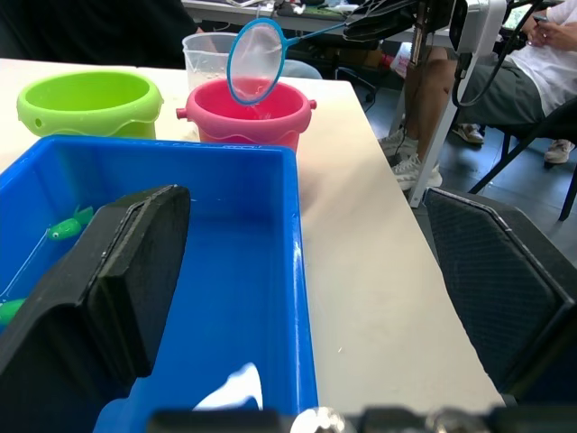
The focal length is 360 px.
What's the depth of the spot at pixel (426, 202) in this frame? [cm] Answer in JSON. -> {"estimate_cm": 9.4}
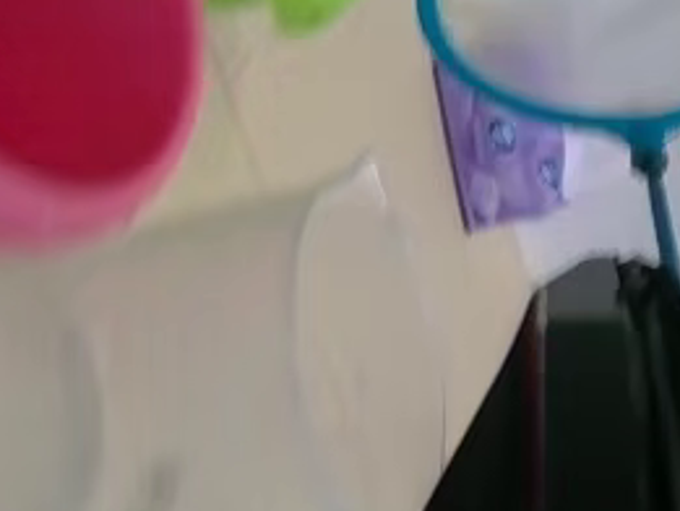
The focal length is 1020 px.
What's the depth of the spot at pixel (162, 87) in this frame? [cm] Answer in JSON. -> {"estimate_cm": 21.9}
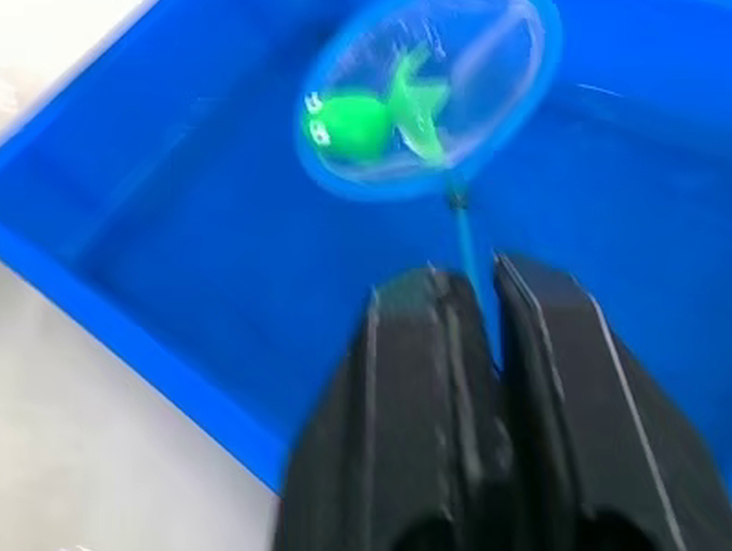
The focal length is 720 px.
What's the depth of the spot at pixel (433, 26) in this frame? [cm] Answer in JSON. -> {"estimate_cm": 19.2}
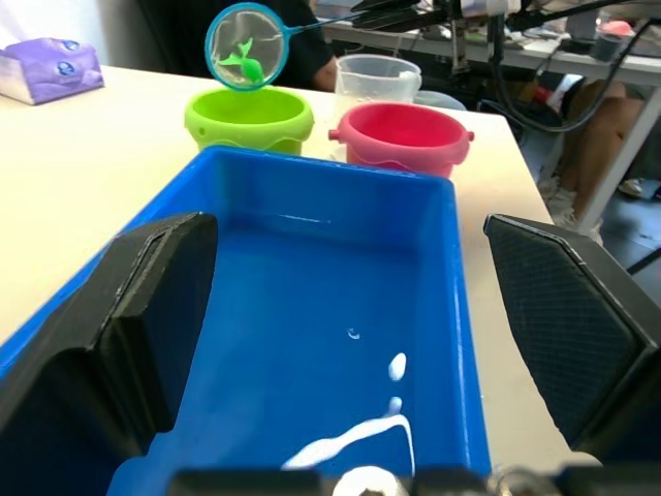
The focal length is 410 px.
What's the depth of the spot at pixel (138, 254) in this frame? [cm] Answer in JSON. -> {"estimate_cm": 6.8}
